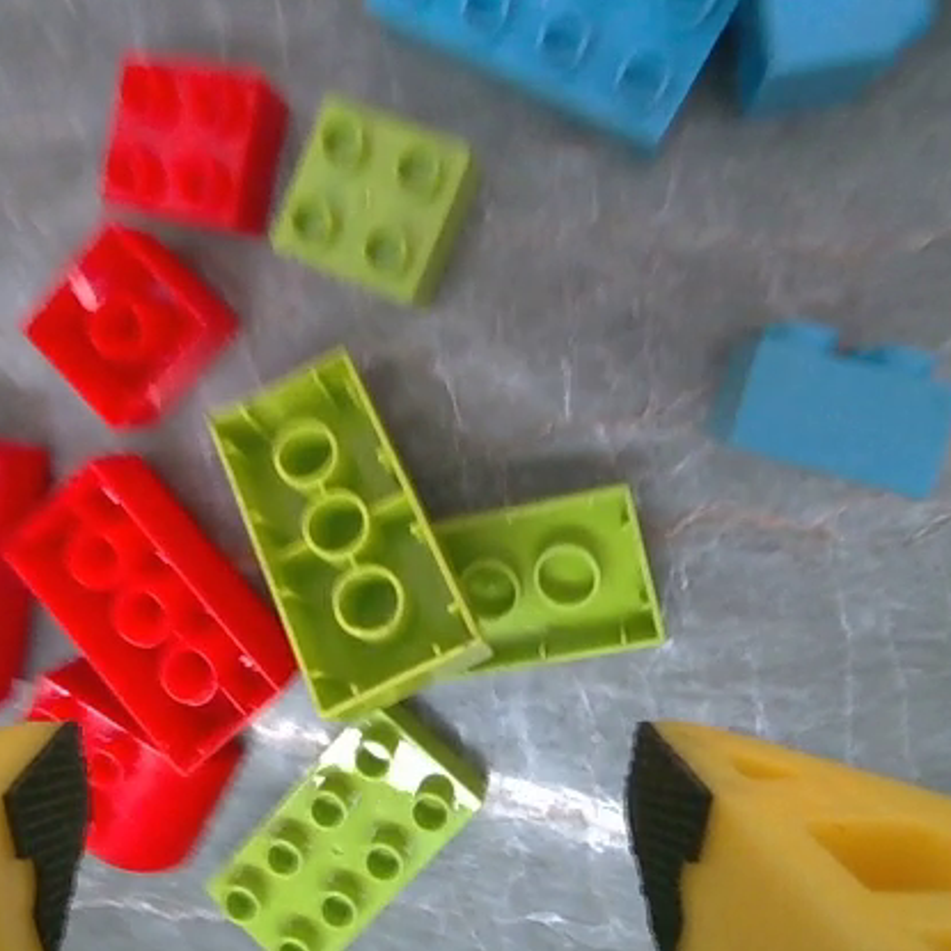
(1) Starting your eye at the lone blue brick at [835, 409] in the image and moving it to the long lime green brick at [340, 532], does your gaze move left or right?
Solution: left
(2) Which of the two gets the larger horizontal pixel coordinate, the lone blue brick at [835, 409] or the small lime green brick at [344, 812]?
Solution: the lone blue brick
